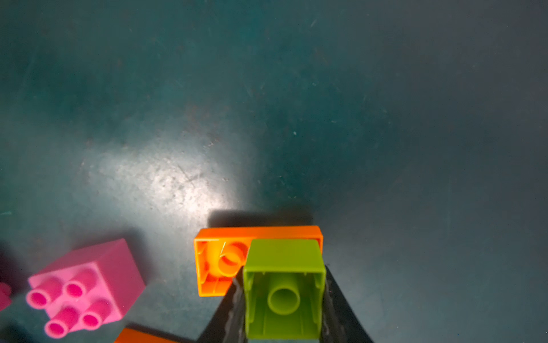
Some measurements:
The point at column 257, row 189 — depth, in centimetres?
It's 10.8cm away.

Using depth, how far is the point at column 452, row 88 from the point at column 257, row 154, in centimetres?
Somewhere around 11.0cm.

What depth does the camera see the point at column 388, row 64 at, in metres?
Looks like 0.099m.

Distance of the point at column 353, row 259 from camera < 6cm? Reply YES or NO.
NO

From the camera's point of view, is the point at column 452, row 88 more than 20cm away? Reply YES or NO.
NO

